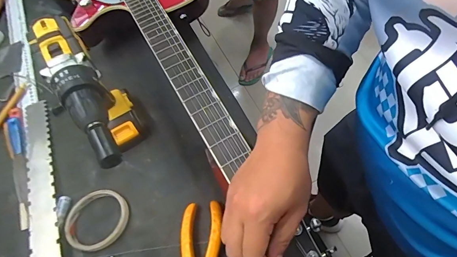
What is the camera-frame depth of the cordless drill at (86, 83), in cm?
44.0
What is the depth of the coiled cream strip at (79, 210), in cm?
46.3
